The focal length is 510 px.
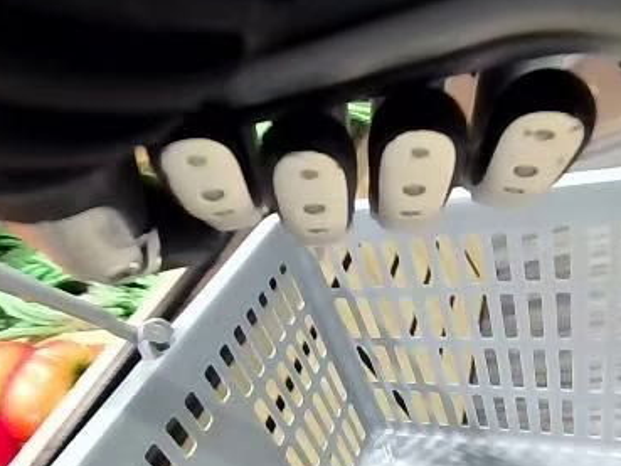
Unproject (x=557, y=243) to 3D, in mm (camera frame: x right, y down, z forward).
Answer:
(121, 5, 248)

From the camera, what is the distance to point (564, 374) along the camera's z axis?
11.31 inches

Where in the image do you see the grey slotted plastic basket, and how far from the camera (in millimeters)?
[500, 347], 296 millimeters

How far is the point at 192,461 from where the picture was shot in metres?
0.223

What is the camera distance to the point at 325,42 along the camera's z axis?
0.216 feet

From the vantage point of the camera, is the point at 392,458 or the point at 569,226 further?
the point at 392,458

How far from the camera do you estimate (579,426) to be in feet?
0.981

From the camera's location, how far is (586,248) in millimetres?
243

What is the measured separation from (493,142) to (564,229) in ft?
0.613

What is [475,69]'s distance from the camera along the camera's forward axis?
7.2 centimetres

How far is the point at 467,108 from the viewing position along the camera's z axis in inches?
3.47

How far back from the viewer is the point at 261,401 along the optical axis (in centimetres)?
27.4

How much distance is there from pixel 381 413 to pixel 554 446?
11.6cm

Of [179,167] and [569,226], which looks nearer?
[179,167]

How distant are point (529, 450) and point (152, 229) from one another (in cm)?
31.1

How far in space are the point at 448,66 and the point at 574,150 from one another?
0.088ft

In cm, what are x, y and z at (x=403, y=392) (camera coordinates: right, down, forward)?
(6.5, 11.2, 34.8)

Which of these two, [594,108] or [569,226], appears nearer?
[594,108]
